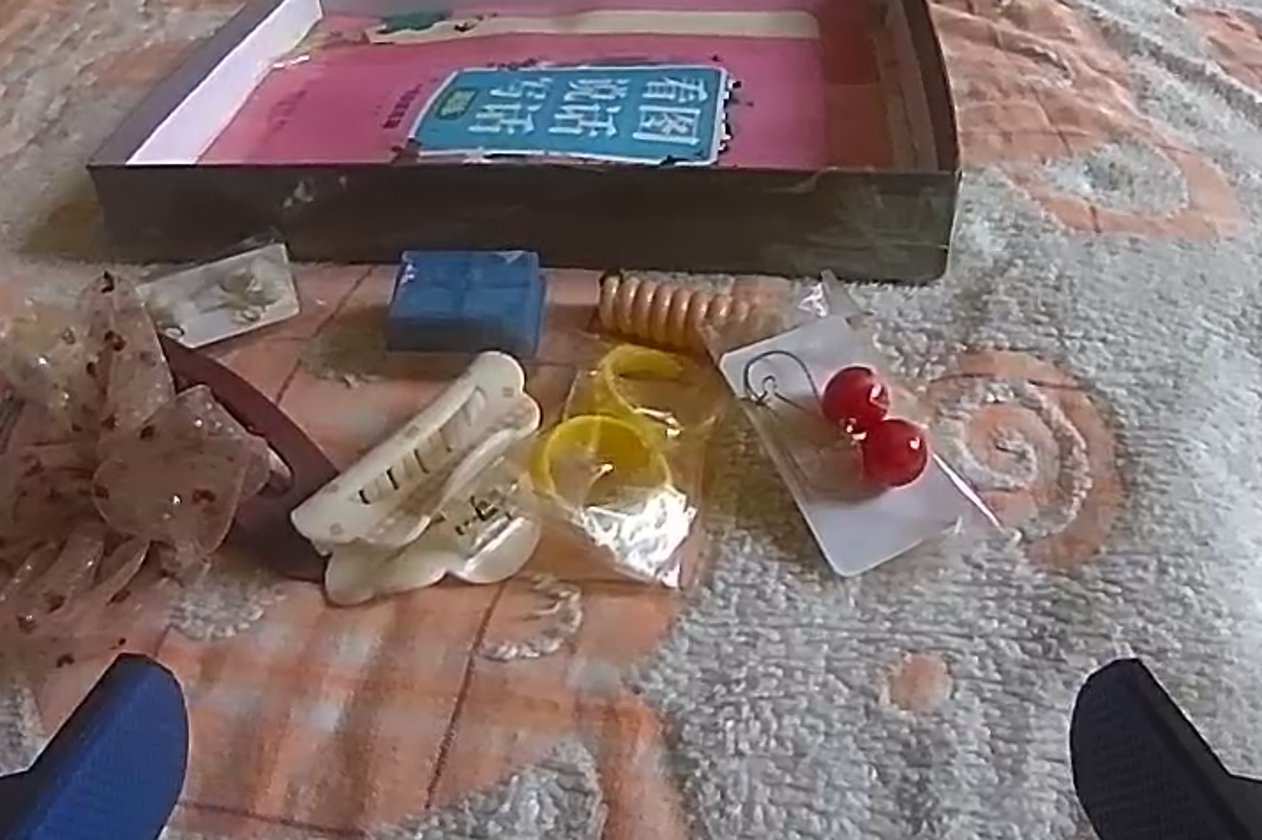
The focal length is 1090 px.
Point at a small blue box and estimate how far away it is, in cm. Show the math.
Location: (468, 304)
Opposite edges: (390, 294), (543, 307)
Size in pixels = sqrt((543 - 390)**2 + (307 - 294)**2) = 154 px
Physical size ~ 4.4 cm
Distance from the camera = focal length * physical size / size in pixels = 1090 * 4.4 / 154 = 31.1 cm
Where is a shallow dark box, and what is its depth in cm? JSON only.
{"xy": [881, 225], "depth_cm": 32.7}
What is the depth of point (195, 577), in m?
0.26
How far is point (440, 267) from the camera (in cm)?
31.2
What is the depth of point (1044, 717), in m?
0.22
